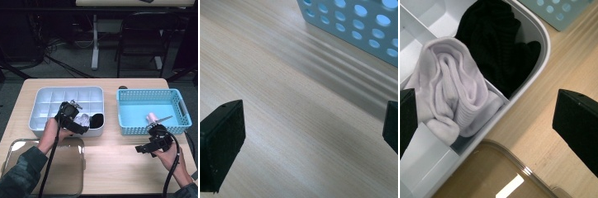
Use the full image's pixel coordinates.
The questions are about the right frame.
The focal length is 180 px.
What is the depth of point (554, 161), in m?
0.20
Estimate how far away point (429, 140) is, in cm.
19.2
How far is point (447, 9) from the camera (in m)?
0.23
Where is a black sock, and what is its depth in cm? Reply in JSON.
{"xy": [497, 45], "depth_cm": 14.5}
